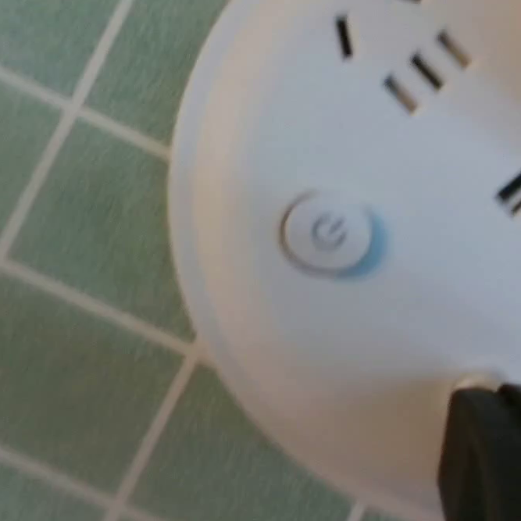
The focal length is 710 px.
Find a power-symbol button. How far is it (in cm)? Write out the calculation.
Position in the image: (328, 233)
Edge pixels: (282, 221), (370, 247)
Size in the image = √((370 − 282)² + (247 − 221)²) = 92 px
Physical size ≈ 1.6 cm
Depth = focal length × physical size ÷ size in the image = 710 × 1.6 ÷ 92 = 12.3 cm
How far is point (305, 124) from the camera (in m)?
0.125
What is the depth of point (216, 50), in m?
0.127
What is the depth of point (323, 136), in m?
0.125
